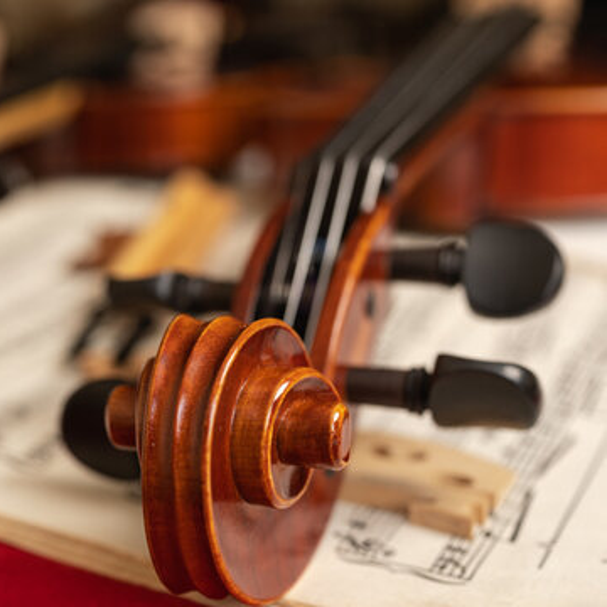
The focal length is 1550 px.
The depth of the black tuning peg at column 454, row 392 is 30.3 centimeters.
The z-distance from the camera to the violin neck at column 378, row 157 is 36.1 centimeters.
